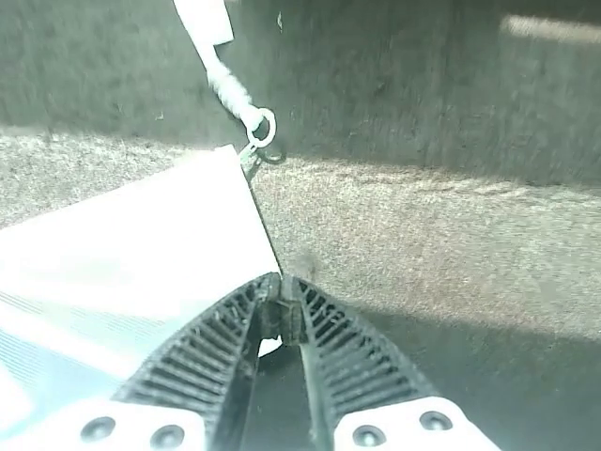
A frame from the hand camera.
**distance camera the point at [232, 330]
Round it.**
Around 4 inches.

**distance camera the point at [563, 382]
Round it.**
Around 10 inches.

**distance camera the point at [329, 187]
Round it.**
Around 10 inches.

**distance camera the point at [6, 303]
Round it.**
Around 10 inches.

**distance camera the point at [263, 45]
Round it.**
Around 11 inches.

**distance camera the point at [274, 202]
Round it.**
Around 10 inches.

